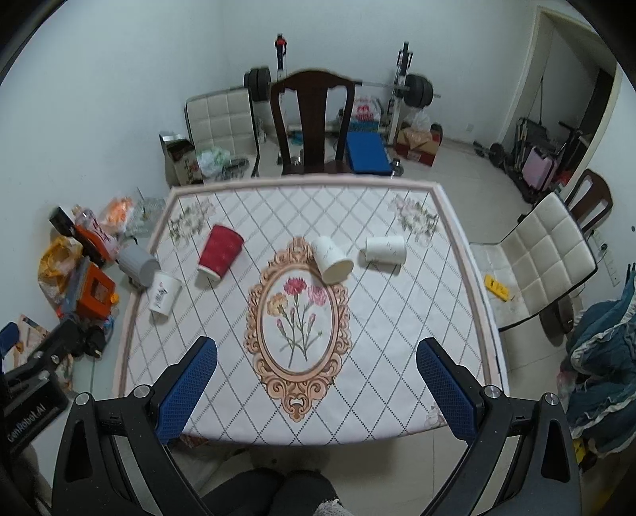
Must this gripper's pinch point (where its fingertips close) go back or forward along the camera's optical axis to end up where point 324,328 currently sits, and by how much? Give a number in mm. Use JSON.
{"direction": "forward", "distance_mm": 363}

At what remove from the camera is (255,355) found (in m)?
0.463

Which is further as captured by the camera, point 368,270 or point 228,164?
point 228,164

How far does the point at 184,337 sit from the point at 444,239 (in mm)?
709

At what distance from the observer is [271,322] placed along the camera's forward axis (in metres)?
0.500

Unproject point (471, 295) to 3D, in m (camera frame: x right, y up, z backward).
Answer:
(0.392, -0.067, -0.528)

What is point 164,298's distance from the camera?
47.0cm

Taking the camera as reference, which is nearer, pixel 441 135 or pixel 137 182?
pixel 137 182

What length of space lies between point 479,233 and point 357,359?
5.656 ft

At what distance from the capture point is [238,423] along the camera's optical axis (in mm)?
387

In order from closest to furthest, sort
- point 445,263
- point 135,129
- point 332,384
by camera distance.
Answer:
point 332,384 < point 445,263 < point 135,129

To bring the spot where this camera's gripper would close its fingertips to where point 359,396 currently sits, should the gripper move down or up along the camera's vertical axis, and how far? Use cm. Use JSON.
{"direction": "down", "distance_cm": 20.7}

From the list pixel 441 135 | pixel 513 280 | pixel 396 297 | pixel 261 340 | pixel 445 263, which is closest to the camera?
pixel 261 340

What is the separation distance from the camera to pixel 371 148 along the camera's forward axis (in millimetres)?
1702

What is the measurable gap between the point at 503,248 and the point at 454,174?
1.392 metres

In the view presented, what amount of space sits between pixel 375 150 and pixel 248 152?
0.962m

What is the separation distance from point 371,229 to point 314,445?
526 millimetres

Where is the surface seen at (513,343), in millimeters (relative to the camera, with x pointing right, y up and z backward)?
(1210, -456, -1088)

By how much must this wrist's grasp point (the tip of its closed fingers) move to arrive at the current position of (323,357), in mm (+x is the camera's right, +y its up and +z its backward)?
(13, -138, -333)

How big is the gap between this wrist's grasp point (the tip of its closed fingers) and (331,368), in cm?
35.8

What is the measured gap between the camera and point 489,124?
6.482ft

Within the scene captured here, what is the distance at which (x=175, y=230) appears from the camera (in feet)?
2.083

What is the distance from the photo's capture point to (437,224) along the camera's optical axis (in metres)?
0.646

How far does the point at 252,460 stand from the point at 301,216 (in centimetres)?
105.2

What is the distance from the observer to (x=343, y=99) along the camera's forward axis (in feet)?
6.214

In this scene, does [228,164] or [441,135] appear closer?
[228,164]

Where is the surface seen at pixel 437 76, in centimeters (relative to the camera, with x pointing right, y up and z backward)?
(117.9, 188.8, -161.2)
